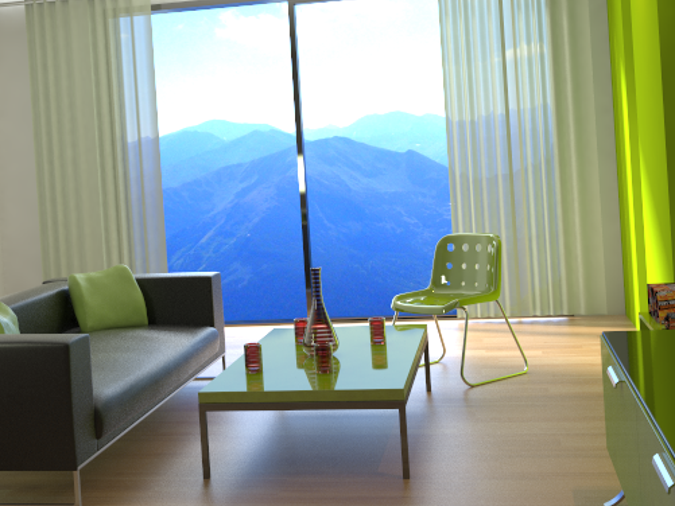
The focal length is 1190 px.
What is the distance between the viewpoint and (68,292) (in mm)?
6520

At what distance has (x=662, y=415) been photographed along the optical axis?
3.00 meters

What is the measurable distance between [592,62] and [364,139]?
6.60 meters

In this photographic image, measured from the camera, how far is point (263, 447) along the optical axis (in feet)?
17.2

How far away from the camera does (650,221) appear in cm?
696

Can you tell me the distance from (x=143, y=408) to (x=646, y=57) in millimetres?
3376

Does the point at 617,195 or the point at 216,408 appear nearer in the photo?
the point at 216,408

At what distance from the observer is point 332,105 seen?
14988 millimetres

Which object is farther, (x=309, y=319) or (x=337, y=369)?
(x=309, y=319)

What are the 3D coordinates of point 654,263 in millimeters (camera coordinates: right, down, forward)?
(1748, 48, 6907)

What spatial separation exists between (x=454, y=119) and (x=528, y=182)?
679 mm

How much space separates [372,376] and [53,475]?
138 cm

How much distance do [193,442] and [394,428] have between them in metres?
0.91

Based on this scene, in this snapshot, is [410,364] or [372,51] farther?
[372,51]

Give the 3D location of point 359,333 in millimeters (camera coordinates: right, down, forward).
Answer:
(104, 400, 6099)

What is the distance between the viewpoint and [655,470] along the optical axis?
2908 mm

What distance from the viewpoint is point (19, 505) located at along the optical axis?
4.46 meters

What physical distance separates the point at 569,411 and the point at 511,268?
2.96 metres

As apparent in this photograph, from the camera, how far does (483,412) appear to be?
5769mm

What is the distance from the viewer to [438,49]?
48.5ft

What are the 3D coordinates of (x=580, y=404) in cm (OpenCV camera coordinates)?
(113, 71, 586)

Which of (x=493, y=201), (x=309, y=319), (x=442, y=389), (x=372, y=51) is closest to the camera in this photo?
(x=309, y=319)

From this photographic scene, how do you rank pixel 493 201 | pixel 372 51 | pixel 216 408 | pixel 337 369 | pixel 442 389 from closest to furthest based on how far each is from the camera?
1. pixel 216 408
2. pixel 337 369
3. pixel 442 389
4. pixel 493 201
5. pixel 372 51
